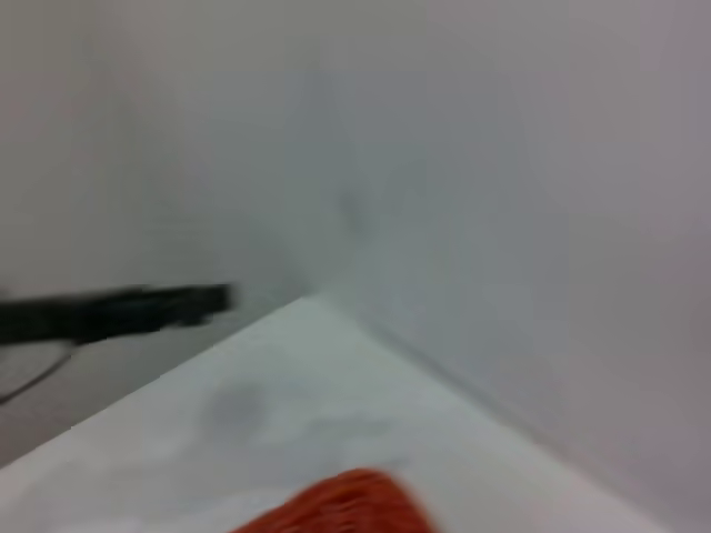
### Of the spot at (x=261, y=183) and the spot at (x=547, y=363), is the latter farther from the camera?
no

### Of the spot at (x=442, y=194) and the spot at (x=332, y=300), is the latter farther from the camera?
yes

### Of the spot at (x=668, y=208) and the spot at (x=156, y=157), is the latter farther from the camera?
yes

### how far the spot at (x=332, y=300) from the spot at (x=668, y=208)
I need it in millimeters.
467 millimetres

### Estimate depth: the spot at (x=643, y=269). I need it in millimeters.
321 millimetres

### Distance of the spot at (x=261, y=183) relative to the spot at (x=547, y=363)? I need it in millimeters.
404 millimetres

